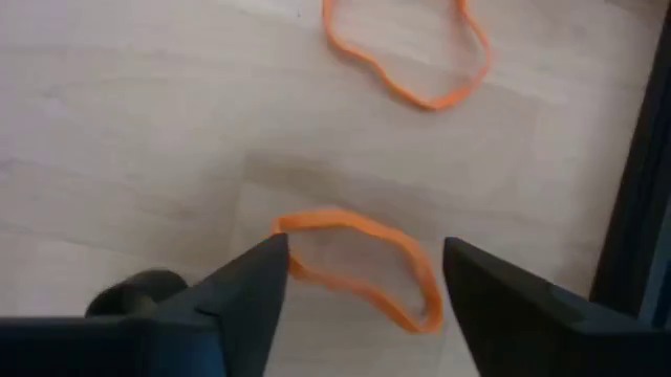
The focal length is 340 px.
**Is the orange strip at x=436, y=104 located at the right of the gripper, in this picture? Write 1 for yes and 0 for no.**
1

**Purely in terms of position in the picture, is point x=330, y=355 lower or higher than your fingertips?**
lower

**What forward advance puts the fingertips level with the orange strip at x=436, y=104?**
~1.5 in

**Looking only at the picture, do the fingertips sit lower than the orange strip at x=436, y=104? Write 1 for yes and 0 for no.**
1

